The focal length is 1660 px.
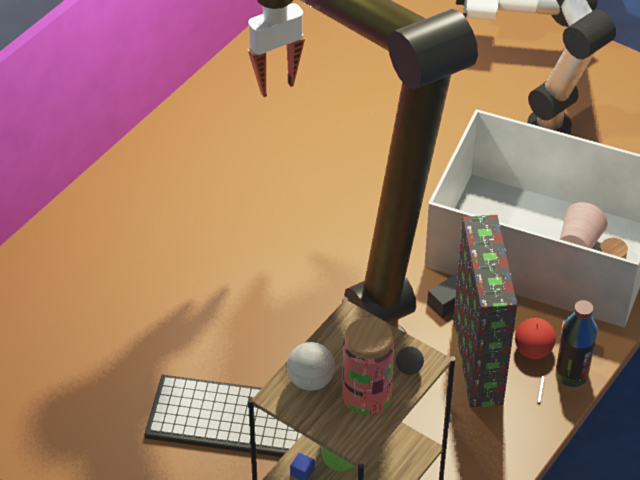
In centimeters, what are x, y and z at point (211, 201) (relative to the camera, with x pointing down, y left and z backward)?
(-7.3, 20.7, -317.6)

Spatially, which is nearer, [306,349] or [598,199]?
[306,349]

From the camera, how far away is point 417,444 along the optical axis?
99.37 inches

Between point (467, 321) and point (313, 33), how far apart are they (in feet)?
3.076

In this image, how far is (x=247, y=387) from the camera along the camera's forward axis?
286.0cm

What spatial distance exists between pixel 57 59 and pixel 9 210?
30.0 cm

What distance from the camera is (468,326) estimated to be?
9.190ft

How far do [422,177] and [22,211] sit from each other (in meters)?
0.946

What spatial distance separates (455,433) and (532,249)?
358 millimetres

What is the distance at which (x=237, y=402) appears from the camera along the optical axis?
2.838 m

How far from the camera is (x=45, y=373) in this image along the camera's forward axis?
2.898m

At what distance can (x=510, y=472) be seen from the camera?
275.9cm

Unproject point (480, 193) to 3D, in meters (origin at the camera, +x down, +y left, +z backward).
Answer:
(-0.089, -0.307, -3.185)

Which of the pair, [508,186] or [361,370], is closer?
[361,370]

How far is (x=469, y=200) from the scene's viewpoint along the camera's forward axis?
3173mm

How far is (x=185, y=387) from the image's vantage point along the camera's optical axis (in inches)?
112.45

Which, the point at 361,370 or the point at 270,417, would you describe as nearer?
the point at 361,370
